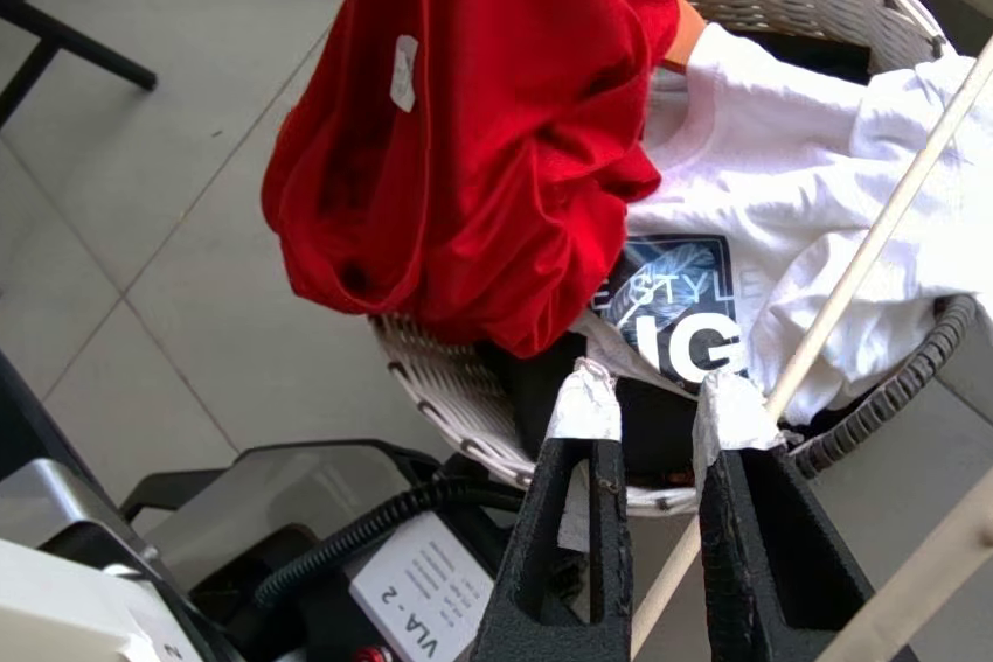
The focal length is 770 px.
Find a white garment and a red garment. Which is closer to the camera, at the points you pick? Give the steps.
White garment: pixel (784, 144), depth ≈ 41.7 cm
Red garment: pixel (446, 202), depth ≈ 36.0 cm
Depths: 36.0 < 41.7
Closer: red garment
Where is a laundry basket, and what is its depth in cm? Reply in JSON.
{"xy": [452, 387], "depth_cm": 50.3}
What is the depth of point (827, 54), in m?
0.466
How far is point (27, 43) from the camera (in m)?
1.157
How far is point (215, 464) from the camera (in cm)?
96.6
